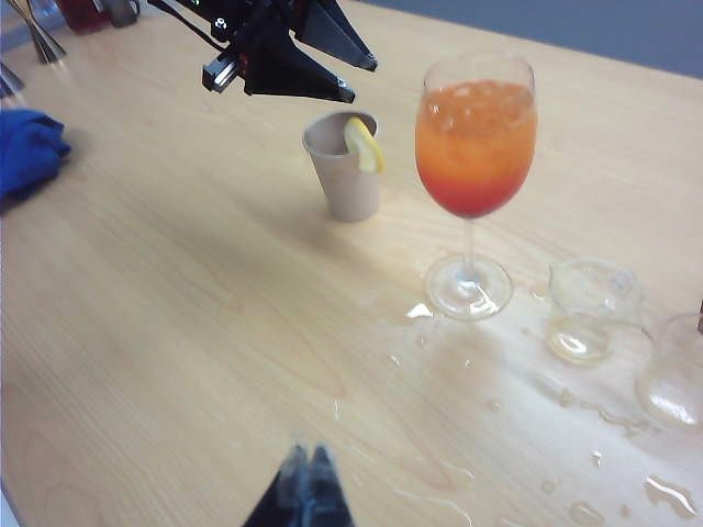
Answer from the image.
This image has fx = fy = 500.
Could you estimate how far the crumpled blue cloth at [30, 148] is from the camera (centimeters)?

Roughly 62 cm from the viewpoint.

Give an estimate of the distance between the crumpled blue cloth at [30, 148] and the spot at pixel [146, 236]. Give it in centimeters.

Around 22 cm, point to point.

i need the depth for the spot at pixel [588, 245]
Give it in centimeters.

46 cm, roughly.

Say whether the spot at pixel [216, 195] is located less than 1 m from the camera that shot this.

yes

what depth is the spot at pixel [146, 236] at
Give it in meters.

About 0.56 m.

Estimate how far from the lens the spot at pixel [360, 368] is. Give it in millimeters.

Roughly 406 mm from the viewpoint.

